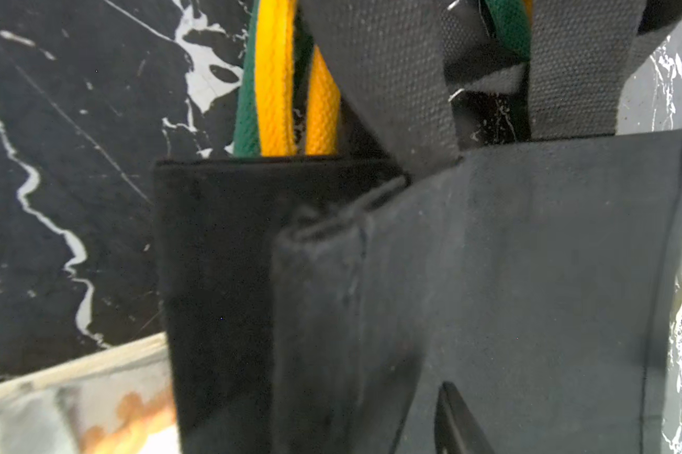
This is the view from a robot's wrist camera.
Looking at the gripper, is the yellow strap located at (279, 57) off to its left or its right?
left
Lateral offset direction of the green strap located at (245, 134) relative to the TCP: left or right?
left
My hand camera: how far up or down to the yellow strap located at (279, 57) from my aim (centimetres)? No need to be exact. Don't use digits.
eight centimetres up
